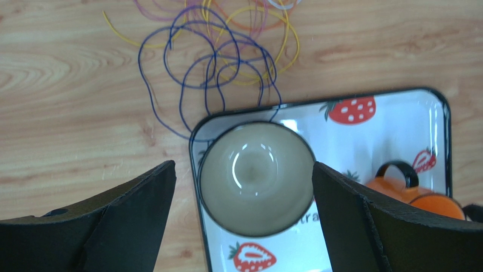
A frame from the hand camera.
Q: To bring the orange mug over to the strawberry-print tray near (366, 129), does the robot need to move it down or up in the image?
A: up
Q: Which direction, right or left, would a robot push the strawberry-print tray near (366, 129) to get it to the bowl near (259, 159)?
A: left
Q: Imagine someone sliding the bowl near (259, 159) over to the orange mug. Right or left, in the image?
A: right
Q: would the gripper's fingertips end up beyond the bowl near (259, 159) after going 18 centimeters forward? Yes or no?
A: yes
